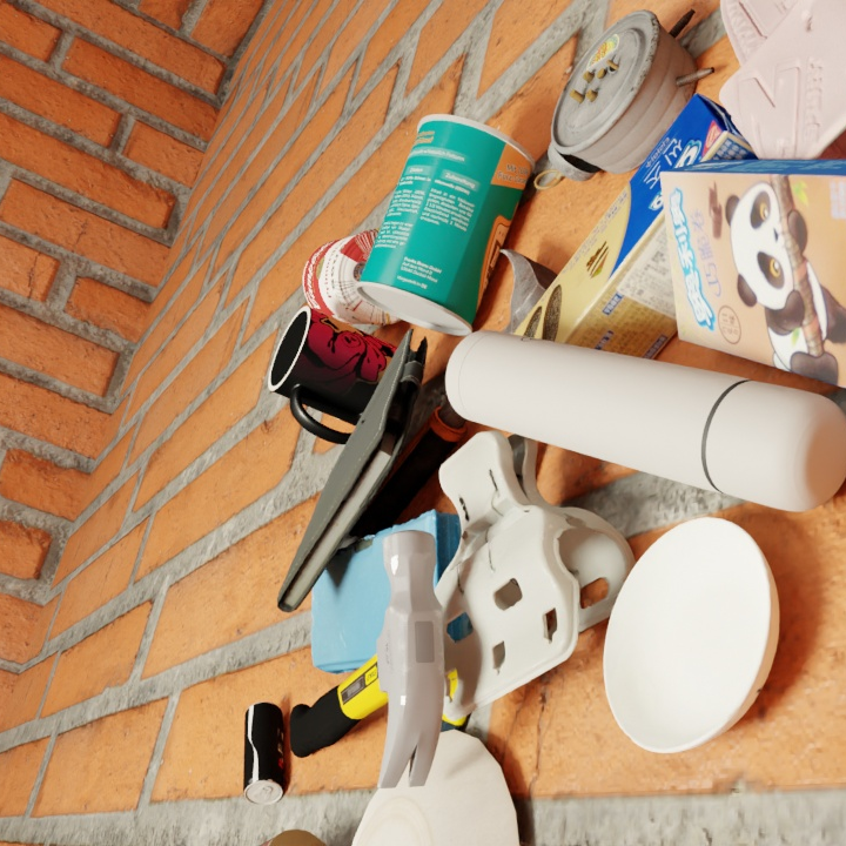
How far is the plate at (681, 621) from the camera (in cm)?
47.2
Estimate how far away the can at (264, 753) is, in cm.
86.9
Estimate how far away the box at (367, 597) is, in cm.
74.2
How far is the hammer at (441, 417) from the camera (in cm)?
81.3
